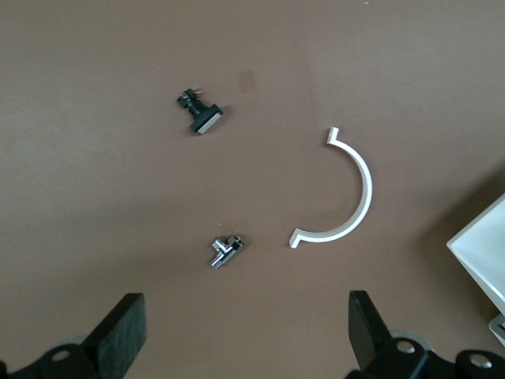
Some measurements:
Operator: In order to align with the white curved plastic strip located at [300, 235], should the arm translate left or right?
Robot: Right
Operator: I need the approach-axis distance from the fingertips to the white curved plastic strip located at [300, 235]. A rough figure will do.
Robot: 14 inches
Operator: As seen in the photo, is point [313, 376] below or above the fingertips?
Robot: Below
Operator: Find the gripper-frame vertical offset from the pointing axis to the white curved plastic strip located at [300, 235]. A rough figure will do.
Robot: Down: 3 inches
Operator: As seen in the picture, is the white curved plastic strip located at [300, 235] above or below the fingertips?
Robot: Above
